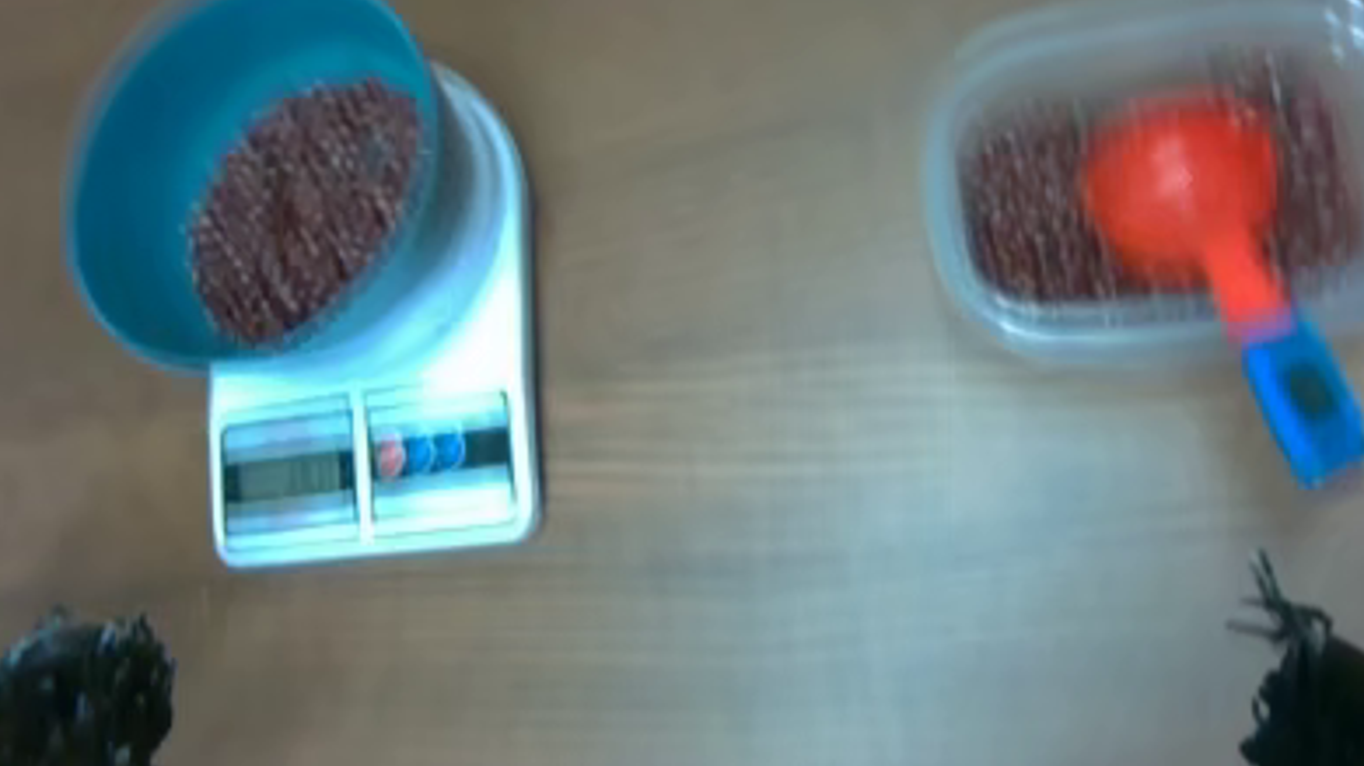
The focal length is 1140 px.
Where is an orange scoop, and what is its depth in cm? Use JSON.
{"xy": [1176, 180], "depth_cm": 39.3}
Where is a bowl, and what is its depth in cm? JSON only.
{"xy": [278, 33], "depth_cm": 49.2}
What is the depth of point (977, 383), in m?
0.450
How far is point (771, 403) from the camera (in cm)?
46.9
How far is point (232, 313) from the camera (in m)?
0.484
